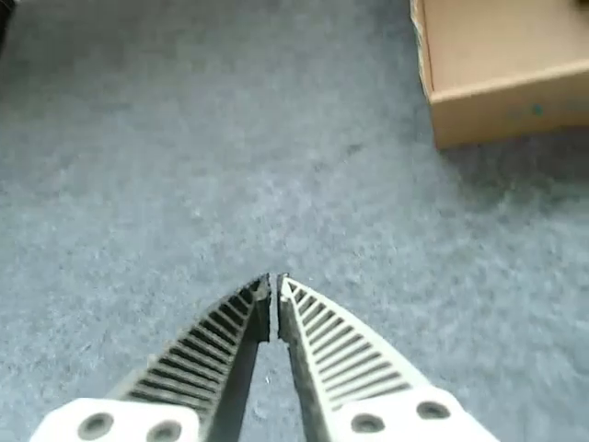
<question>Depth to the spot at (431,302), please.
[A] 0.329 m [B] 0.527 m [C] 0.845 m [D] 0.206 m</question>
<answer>D</answer>
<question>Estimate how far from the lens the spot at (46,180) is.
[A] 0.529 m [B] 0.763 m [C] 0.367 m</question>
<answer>C</answer>
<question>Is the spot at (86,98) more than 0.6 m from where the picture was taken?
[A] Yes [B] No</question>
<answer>B</answer>
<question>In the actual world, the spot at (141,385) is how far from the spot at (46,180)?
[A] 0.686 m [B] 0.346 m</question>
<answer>B</answer>
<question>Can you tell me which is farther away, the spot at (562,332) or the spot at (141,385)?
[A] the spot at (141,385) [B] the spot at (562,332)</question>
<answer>B</answer>
